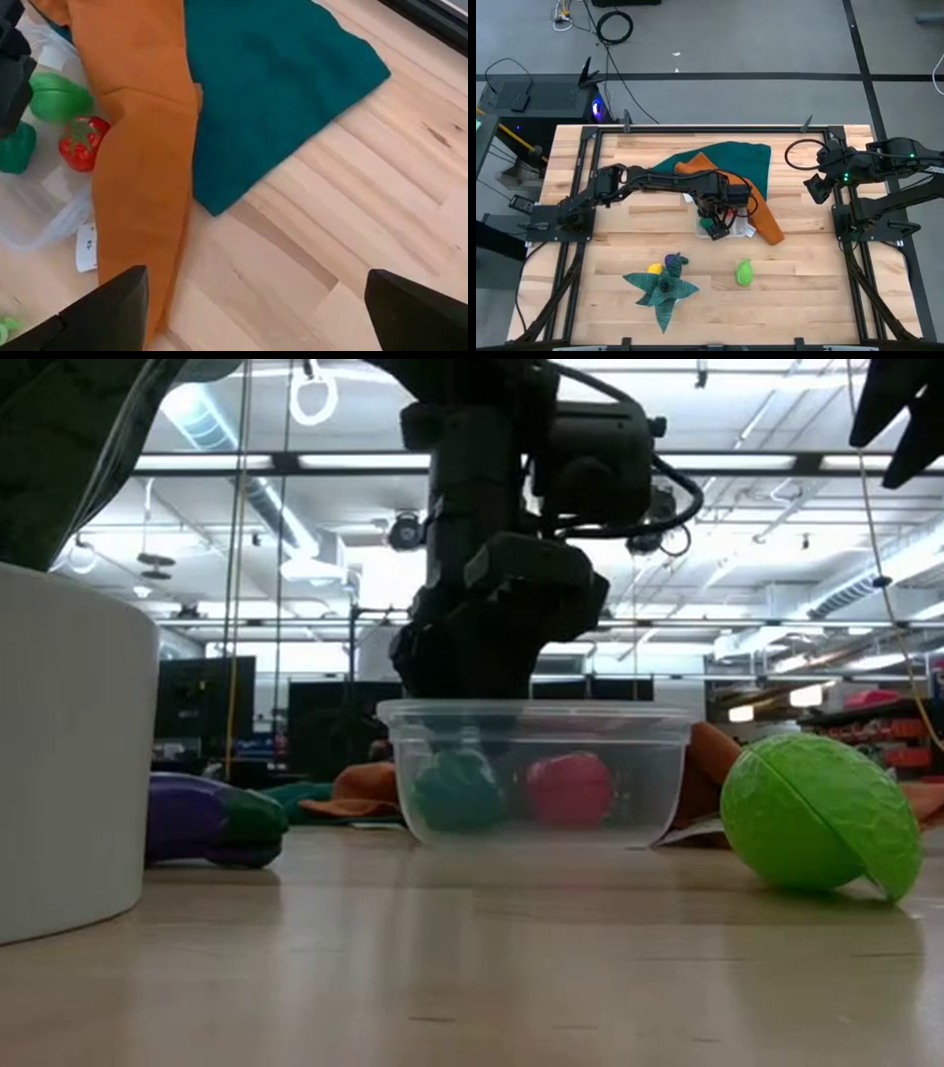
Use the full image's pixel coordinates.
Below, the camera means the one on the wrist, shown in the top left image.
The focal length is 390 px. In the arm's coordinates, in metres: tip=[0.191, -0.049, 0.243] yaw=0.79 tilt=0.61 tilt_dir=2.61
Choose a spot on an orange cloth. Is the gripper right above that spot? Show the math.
Orange cloth: at (140, 157)
Spot straight below the gripper: (276, 303)
Error right in the picture: about -0.103 m
Error up in the picture: about 0.114 m
Picture right, in the arm's axes = (cos(yaw), sin(yaw)) = (cos(0.79), sin(0.79)) = (0.704, 0.710)
Picture up, in the arm's axes = (-sin(yaw), cos(yaw)) = (-0.710, 0.704)
Move = error right * picture right + error up * picture up = -0.103 * (0.704, 0.710) + 0.114 * (-0.710, 0.704) = (-0.153, 0.007) m
Goal = tip + move = (0.191, -0.049) + (-0.153, 0.007) = (0.038, -0.042) m
Length of the move = sqrt((-0.153)^2 + 0.007^2) = 0.153 m
Lined up (within 0.02 m)? 0.153 >= 0.02, so no
